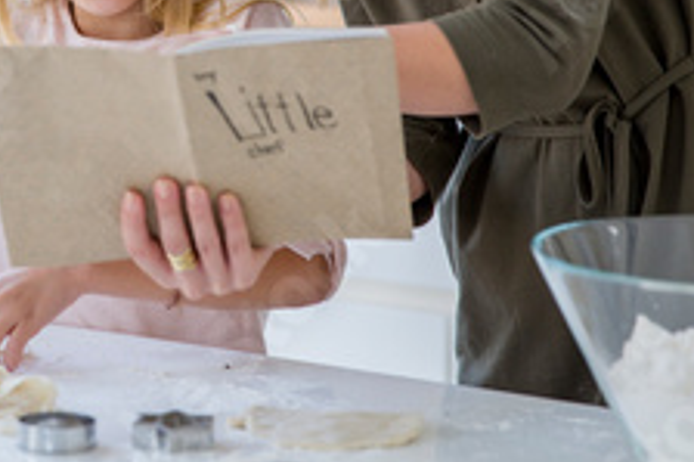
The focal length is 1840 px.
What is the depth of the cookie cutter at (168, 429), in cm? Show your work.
Opposite edges: (132, 431), (215, 431)
Real size across the line of sight ≈ 4.7 cm
Size in the image = 215 − 132 = 83 px
Distance from the camera = focal length × real size / size in the image = 1840 × 4.7 / 83 = 104.2 cm
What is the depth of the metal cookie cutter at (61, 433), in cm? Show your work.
Opposite edges: (17, 432), (96, 432)
Real size across the line of sight ≈ 4.5 cm
Size in the image = 96 − 17 = 79 px
Distance from the camera = focal length × real size / size in the image = 1840 × 4.5 / 79 = 104.8 cm
